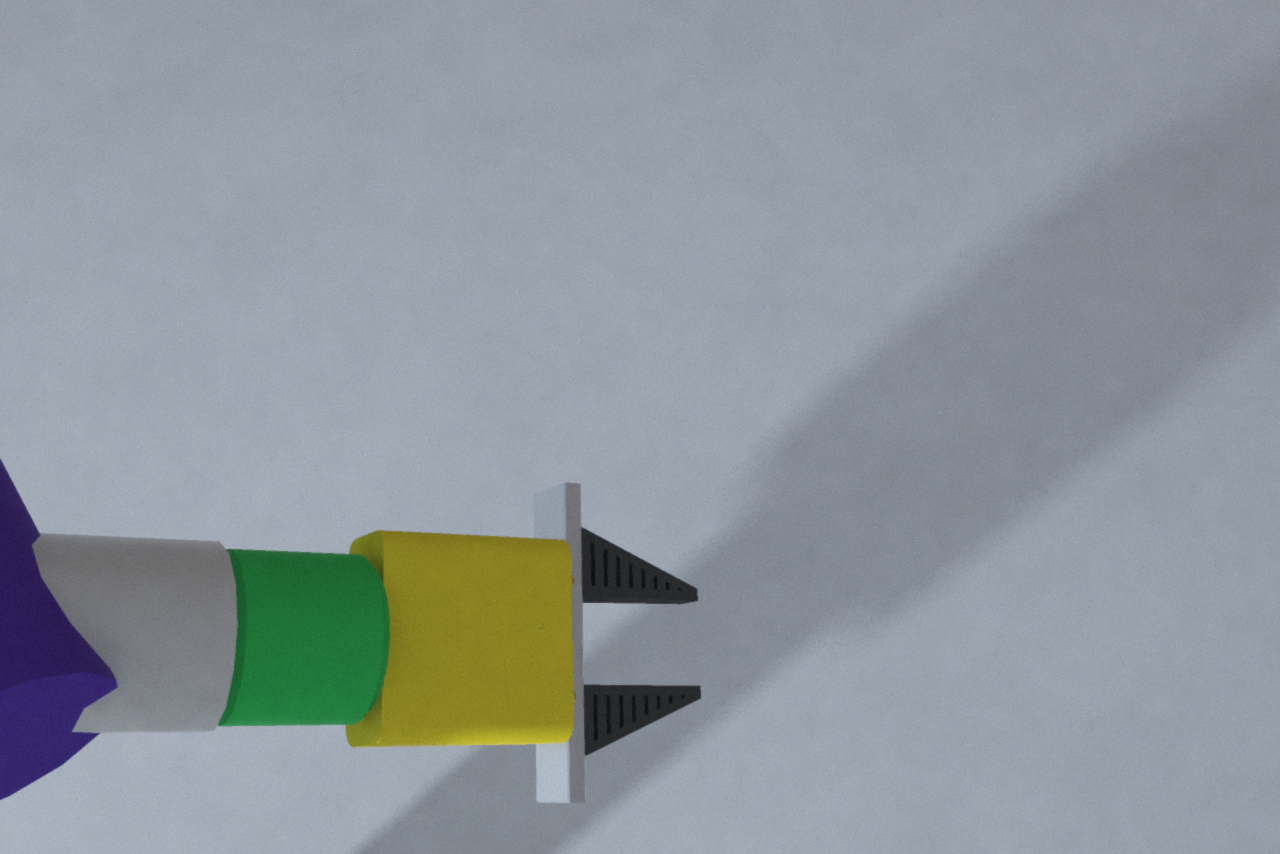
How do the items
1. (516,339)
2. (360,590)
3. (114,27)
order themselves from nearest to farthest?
(360,590)
(516,339)
(114,27)

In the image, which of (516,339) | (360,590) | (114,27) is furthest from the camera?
(114,27)

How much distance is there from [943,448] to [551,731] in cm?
39.7

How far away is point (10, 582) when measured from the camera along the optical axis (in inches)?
14.70

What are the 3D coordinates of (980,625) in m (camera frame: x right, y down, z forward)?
(0.166, 0.097, 0.758)

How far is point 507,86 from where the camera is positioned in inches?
34.80

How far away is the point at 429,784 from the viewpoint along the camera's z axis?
2.368 feet

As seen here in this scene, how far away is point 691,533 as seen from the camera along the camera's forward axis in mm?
775

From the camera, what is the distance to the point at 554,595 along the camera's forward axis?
45.9cm

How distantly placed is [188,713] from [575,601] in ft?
0.39

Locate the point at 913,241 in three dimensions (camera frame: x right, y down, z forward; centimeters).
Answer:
(14.9, -10.1, 84.7)

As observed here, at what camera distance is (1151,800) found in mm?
724

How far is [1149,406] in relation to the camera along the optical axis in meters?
0.81

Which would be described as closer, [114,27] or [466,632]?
[466,632]

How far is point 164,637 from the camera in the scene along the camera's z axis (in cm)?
39.3

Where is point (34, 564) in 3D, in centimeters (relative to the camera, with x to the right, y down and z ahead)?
(-14.9, 3.4, 38.4)

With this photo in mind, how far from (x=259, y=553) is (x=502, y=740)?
87mm

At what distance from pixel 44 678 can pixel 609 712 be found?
0.17 meters

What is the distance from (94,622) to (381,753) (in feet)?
1.18

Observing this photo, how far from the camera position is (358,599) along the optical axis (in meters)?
0.42

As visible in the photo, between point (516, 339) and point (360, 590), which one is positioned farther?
point (516, 339)

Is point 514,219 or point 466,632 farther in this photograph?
point 514,219

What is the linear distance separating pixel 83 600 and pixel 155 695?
0.03 m
